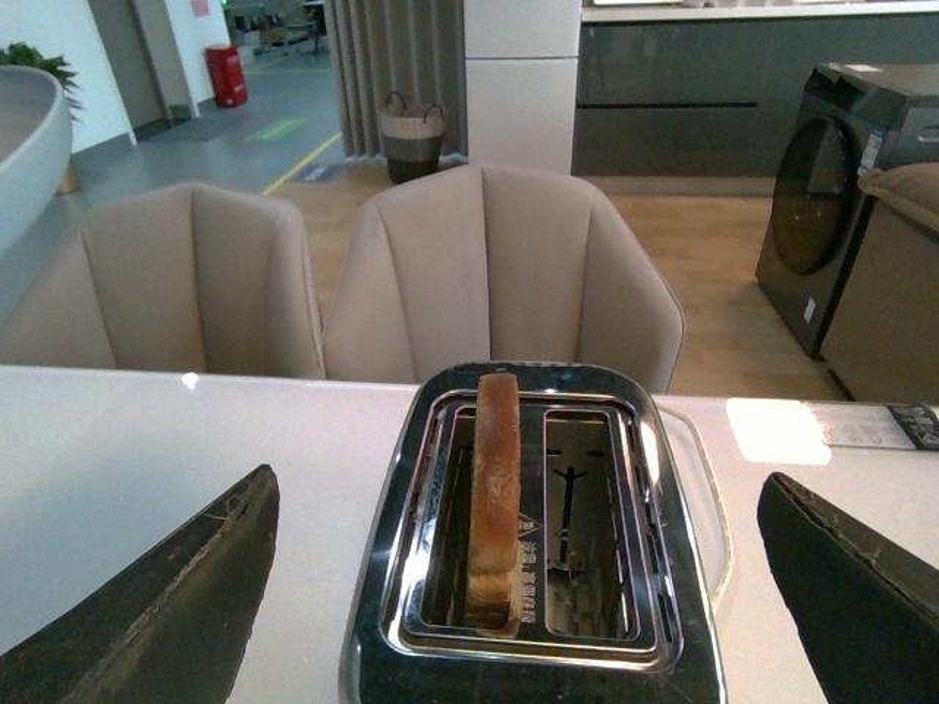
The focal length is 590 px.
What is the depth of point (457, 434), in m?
0.354
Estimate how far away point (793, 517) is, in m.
0.090
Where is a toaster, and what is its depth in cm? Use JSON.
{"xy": [589, 443], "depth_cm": 36.5}
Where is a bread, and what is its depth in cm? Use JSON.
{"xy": [496, 446], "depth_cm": 25.7}
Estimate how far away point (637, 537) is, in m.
0.283
